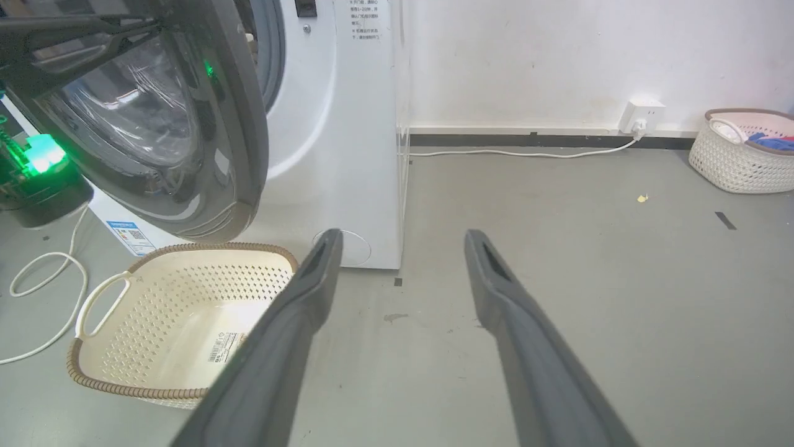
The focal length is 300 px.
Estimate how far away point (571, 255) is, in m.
0.678
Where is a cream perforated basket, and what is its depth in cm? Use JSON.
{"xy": [200, 292], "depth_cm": 59.1}
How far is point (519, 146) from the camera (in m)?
0.940
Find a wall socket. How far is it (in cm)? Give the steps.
Location: (643, 109)
Edge pixels: (624, 110), (657, 123)
Size in the image = sqrt((657 - 624)**2 + (123 - 110)**2) = 35 px
Actual size ~ 10.6 cm
Depth = focal length * actual size / size in the image = 300 * 10.6 / 35 = 90.9 cm
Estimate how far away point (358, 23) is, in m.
0.337
